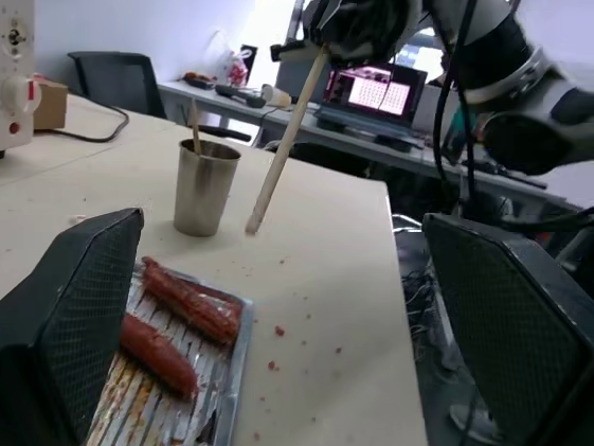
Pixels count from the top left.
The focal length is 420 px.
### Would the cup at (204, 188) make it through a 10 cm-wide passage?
yes

